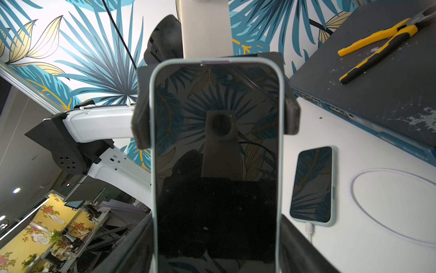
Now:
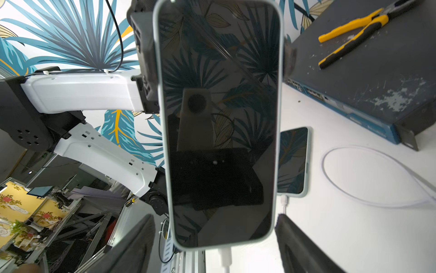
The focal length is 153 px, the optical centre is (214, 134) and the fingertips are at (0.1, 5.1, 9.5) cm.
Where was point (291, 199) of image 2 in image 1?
[317, 228]
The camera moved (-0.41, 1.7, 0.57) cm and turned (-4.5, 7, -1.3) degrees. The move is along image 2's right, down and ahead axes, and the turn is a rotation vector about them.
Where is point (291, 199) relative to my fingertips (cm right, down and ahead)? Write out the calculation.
In image 1: (317, 228)
Lens distortion: small
Corrected for the turn = (317, 228) rotated by (4.5, -7, 1.3) degrees = (286, 208)
Disparity in y = 208 - 199 = 9 px, too small to triangulate
Depth by eye ~ 27.8 cm
Right of the camera ~ 13.9 cm
Down from the camera ~ 11.0 cm
Offset = (right, down, depth) - fingertips = (13.9, 11.0, 27.8) - (0.1, 5.1, 9.5) = (13.8, 5.9, 18.3) cm
Would closing now pinch that exact spot? no
